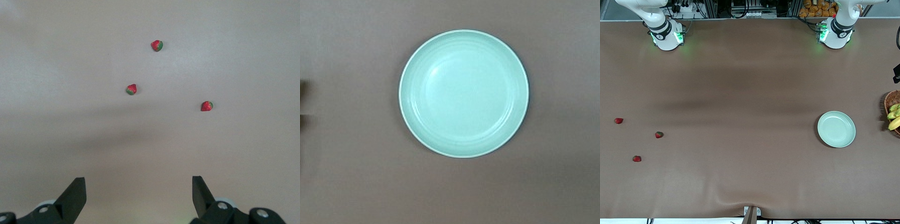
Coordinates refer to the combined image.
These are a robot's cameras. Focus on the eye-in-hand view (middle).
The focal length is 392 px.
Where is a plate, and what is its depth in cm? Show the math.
Location: (464, 94)
Edges: (399, 94), (529, 94)
Size in the image = 529 - 399 = 130 px
Actual size ≈ 20.0 cm
Distance from the camera = focal length × actual size / size in the image = 392 × 20.0 / 130 = 60.3 cm
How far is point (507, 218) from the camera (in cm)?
64.8
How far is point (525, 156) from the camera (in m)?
0.632
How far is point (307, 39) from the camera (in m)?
0.632
